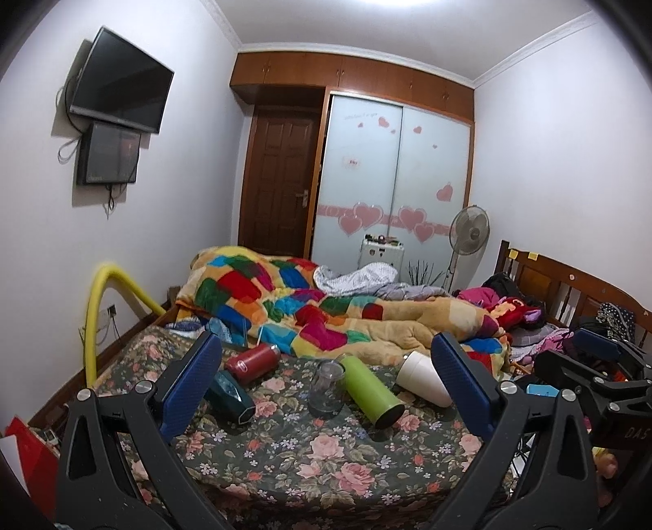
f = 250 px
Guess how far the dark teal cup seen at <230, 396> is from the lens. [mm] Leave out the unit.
355
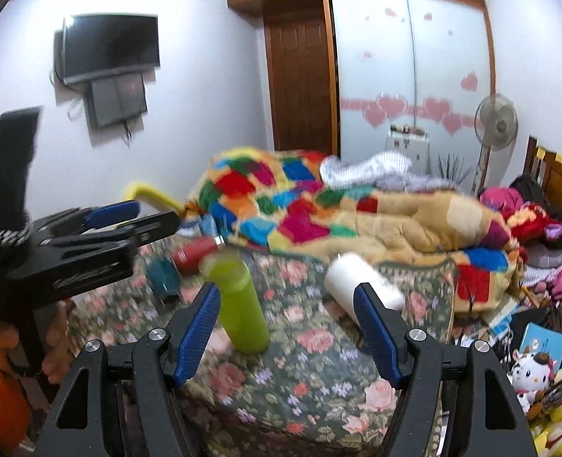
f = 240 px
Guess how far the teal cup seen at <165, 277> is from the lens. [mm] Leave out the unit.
446
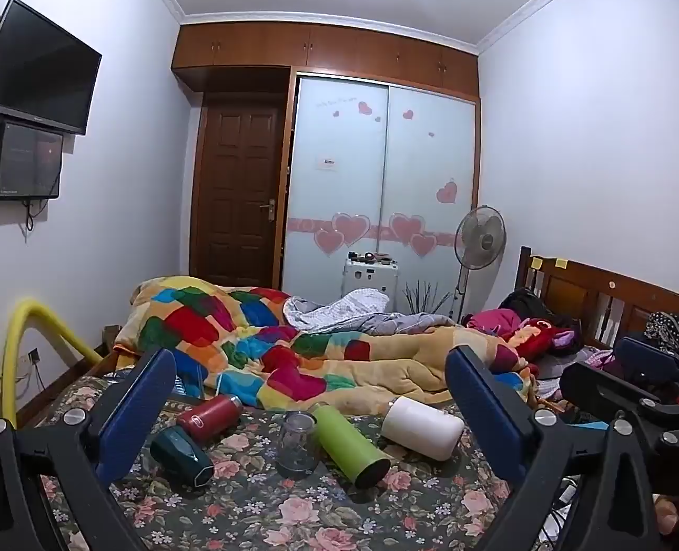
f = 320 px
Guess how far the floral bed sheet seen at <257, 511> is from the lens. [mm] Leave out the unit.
360
